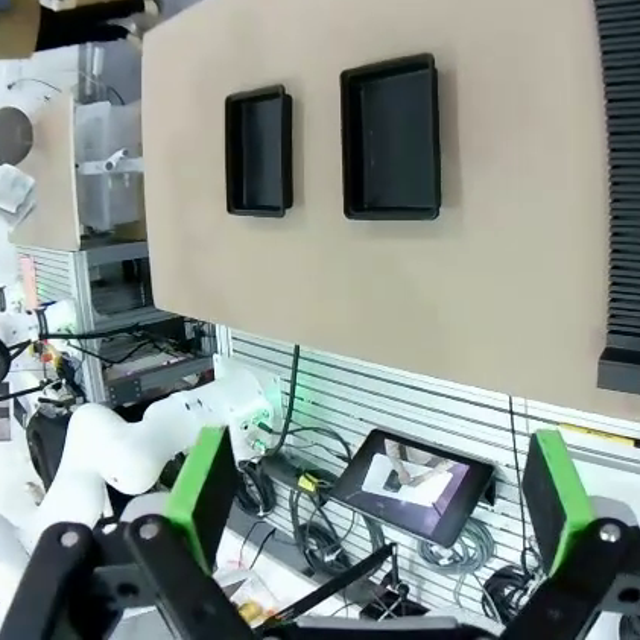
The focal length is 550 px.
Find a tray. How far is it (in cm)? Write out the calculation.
Pixel: (391, 116)
Edges: (388, 61), (393, 219)
Size in the image = sqrt((393 - 388)**2 + (219 - 61)**2) = 158 px
Actual size ~ 19.1 cm
Depth = focal length * actual size / size in the image = 550 * 19.1 / 158 = 66.5 cm
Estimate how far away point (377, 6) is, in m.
0.631
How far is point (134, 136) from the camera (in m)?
2.145
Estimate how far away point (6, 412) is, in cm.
256.9
